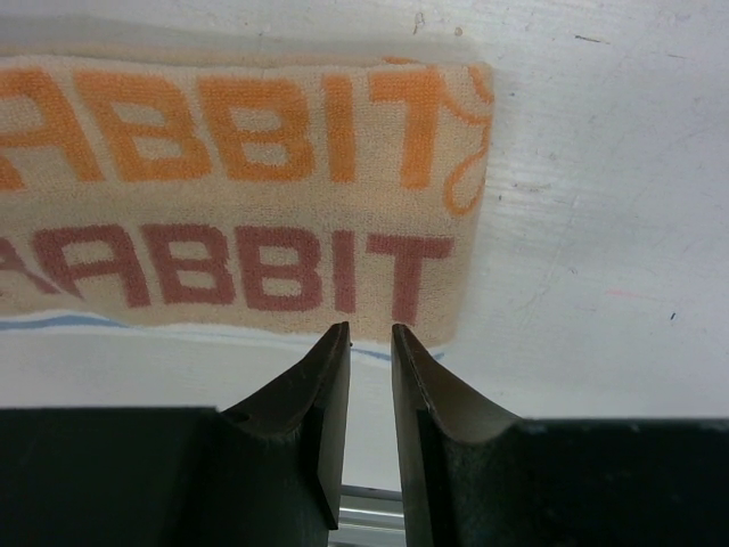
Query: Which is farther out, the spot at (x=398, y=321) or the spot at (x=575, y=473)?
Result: the spot at (x=398, y=321)
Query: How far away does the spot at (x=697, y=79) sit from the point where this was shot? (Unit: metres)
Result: 0.17 meters
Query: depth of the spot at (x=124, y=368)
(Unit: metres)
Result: 0.25 meters
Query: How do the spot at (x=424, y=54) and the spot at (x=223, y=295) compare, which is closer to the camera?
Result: the spot at (x=424, y=54)
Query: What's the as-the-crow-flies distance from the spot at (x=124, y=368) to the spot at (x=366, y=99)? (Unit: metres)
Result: 0.20 meters
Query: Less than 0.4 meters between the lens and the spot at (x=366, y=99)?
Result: yes
